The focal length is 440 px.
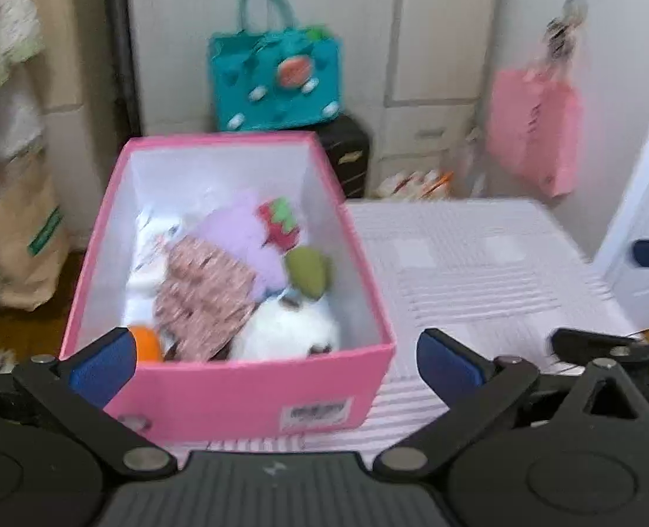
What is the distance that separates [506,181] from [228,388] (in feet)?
3.91

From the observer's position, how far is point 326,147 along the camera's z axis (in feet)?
3.26

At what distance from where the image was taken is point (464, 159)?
1349 millimetres

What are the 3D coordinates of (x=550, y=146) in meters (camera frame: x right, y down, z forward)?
(0.566, -0.273, 0.955)

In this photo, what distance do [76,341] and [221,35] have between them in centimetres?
87.4

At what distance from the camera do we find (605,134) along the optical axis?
84.4cm

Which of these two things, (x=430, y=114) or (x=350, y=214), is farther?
(x=430, y=114)

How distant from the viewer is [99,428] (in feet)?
0.21

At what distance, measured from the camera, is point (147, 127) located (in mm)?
1023

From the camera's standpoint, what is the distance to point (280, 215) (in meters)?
0.46

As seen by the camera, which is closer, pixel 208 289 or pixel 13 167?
pixel 208 289

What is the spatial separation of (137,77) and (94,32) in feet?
0.93

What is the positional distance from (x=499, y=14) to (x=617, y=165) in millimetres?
626

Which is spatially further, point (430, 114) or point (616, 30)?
point (430, 114)

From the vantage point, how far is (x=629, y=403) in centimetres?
7.2

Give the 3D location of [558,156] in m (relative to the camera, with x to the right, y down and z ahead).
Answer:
(0.575, -0.244, 0.933)

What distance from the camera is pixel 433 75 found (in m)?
1.21

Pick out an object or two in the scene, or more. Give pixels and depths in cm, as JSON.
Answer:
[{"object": "purple plush", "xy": [233, 232], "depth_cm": 39.5}, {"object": "white plush", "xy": [292, 332], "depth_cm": 31.1}, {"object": "pink box", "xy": [210, 396], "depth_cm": 25.4}, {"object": "striped cloth", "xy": [474, 267], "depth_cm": 49.2}]
